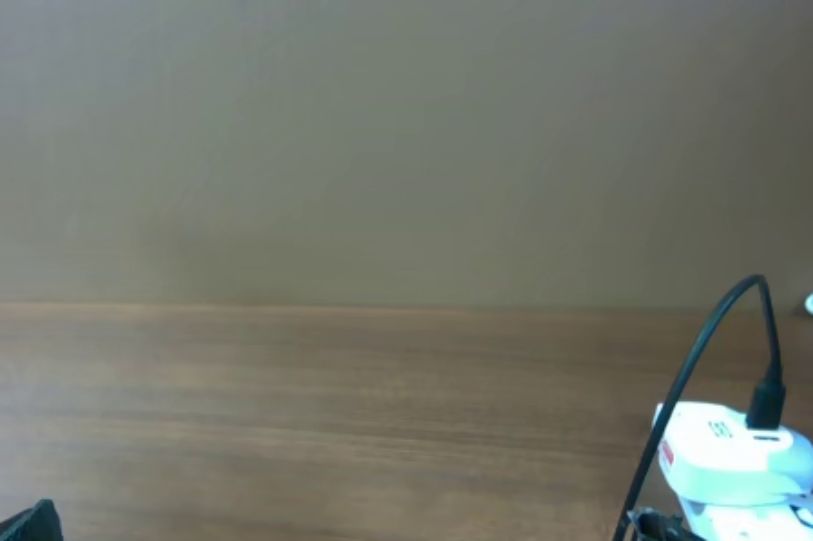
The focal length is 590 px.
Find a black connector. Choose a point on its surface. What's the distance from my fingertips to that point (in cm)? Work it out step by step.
Where the fingertips would meet: at (344, 539), depth: about 9.5 cm
Black connector: at (763, 415), depth: about 31.4 cm
Forward = object depth - fingertip depth = 31.4 - 9.5 = 21.9 cm
Right of the fingertips: about 22.6 cm
Down from the fingertips: about 1.5 cm
Distance = sqrt(forward^2 + right^2 + down^2) = sqrt(21.9^2 + 22.6^2 + 1.5^2) = 31.5 cm
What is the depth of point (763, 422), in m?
0.315
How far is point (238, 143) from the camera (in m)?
0.594
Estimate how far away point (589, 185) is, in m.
0.553
